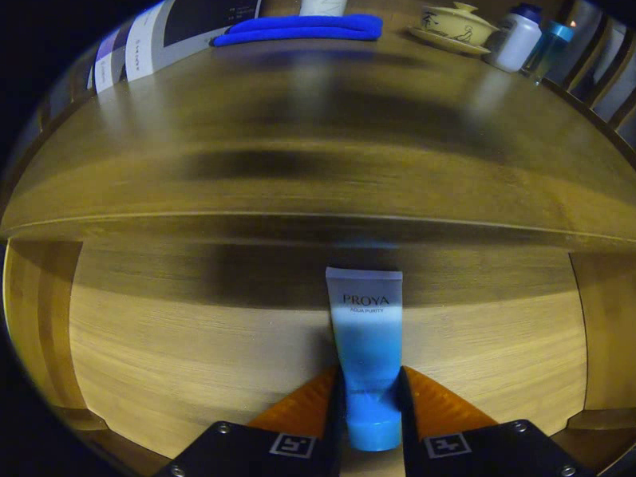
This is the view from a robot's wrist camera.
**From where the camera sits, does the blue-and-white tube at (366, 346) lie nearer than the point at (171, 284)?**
Yes

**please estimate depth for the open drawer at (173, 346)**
144 millimeters

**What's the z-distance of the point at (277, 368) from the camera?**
139 millimeters

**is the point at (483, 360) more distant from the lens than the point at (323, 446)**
Yes

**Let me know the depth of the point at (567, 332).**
135 millimeters

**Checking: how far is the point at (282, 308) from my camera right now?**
157 millimeters

